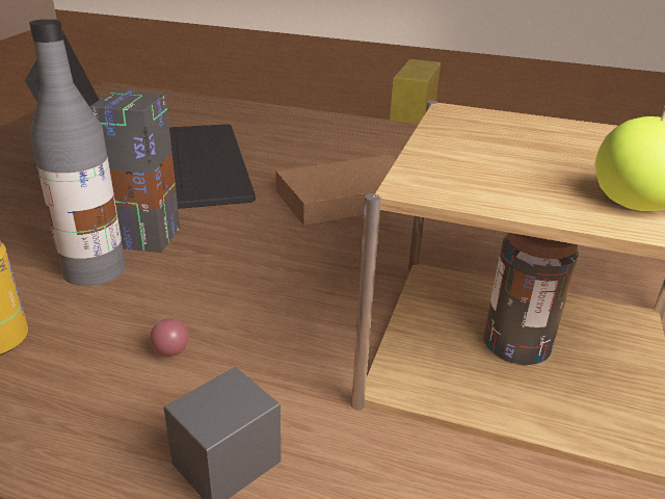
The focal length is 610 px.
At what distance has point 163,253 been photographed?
82.2 cm

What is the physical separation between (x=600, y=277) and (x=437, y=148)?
0.37m

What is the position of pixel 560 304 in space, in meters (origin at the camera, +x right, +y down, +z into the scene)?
(0.222, 0.053, 0.598)

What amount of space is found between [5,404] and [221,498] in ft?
0.80

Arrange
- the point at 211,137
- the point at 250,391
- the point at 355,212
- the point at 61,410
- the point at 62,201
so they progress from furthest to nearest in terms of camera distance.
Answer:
the point at 211,137
the point at 355,212
the point at 62,201
the point at 61,410
the point at 250,391

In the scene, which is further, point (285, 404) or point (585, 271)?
point (585, 271)

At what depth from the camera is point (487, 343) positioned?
25.54 inches

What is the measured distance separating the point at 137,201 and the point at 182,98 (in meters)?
0.68

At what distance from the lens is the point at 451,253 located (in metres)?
0.85

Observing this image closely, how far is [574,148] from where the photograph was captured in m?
0.58

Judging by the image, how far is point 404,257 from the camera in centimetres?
83.2

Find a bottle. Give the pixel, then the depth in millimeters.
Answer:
(73, 167), 673 millimeters

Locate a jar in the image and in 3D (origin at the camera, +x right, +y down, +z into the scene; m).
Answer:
(529, 297), at (0.189, 0.046, 0.588)

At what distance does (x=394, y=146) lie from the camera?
1183mm

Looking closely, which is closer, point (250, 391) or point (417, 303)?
point (250, 391)

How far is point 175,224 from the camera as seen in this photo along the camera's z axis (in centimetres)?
85.9

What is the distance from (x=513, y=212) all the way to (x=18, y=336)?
0.51 metres

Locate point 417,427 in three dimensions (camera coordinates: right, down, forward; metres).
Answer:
(0.079, 0.166, 0.572)

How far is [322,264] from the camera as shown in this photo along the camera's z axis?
2.657ft

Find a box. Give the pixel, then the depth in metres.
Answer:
[331,188], 0.924 metres
